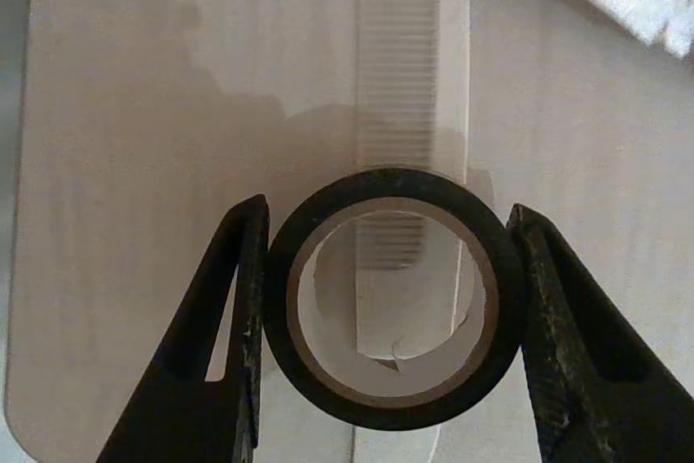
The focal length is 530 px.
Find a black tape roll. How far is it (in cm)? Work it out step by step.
Pixel: (398, 184)
Edge pixels: (395, 169), (395, 429)
Size in the image = 429 - 169 = 260 px
Real size ≈ 5.0 cm
Distance from the camera = focal length * real size / size in the image = 530 * 5.0 / 260 = 10.2 cm
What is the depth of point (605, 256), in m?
0.141
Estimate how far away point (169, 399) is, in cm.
6.7
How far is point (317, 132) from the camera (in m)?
0.131
